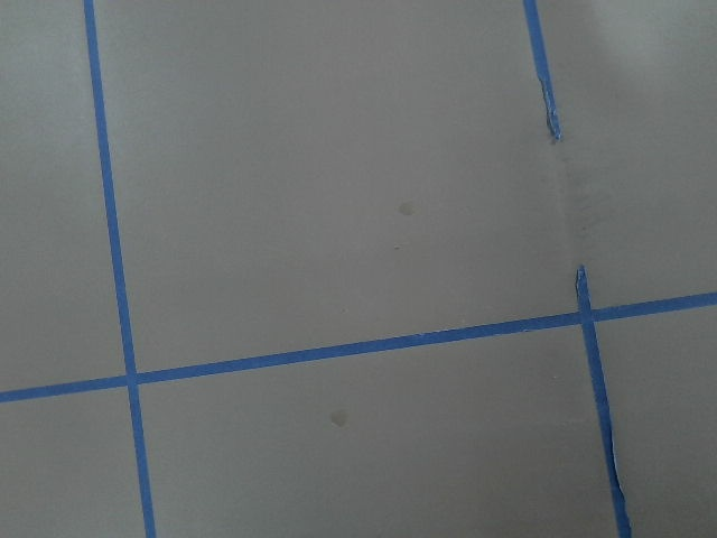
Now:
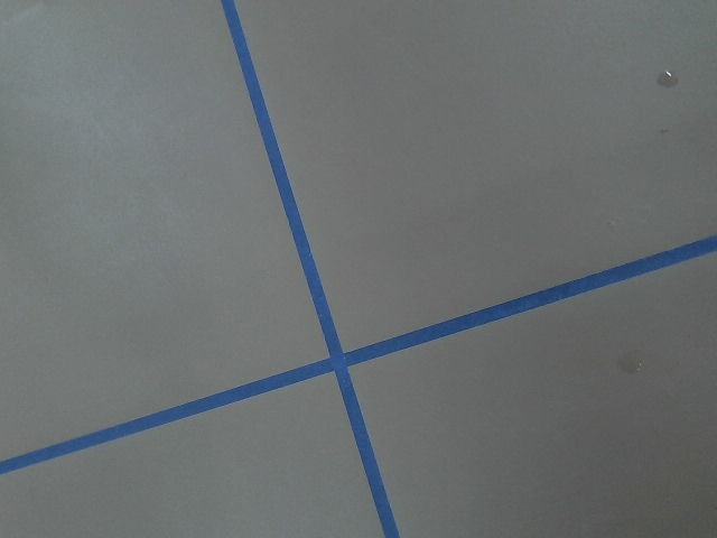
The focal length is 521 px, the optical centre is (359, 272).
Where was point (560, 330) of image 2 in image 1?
[295, 384]
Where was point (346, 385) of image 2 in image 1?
[134, 398]
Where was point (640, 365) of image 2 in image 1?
[345, 421]
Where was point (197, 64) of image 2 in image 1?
[63, 118]
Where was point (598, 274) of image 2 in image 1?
[329, 347]
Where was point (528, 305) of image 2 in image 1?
[275, 361]
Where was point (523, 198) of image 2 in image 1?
[287, 279]
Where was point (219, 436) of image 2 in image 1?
[33, 420]
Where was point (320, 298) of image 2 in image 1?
[126, 327]
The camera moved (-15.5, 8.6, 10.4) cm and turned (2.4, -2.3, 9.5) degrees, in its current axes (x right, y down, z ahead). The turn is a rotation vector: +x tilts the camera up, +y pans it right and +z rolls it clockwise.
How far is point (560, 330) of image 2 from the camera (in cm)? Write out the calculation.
In image 1: (295, 384)
Lens distortion: small
Corrected for the turn = (295, 384) rotated by (-2.4, 2.3, -9.5) degrees = (337, 414)
Shift in x = 337 − 560 = -223 px
Pixels from centre = 337 − 359 = -22 px
Depth = (focal length × move right − pixels from centre × move ahead) ÷ shift = (521 × (-15.5) − (-22) × 10.4) ÷ (-223) = (-8075.5 − (-228.8)) ÷ (-223) = -7846.7 ÷ (-223) = 35.2 cm
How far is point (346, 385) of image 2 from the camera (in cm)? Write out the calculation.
In image 1: (134, 398)
Lens distortion: small
Corrected for the turn = (134, 398) rotated by (-2.4, 2.3, -9.5) degrees = (181, 453)
Shift in x = 181 − 346 = -165 px
Pixels from centre = 181 − 359 = -178 px
Depth = (focal length × move right − pixels from centre × move ahead) ÷ shift = (521 × (-15.5) − (-178) × 10.4) ÷ (-165) = (-8075.5 − (-1851.2)) ÷ (-165) = -6224.3 ÷ (-165) = 37.7 cm
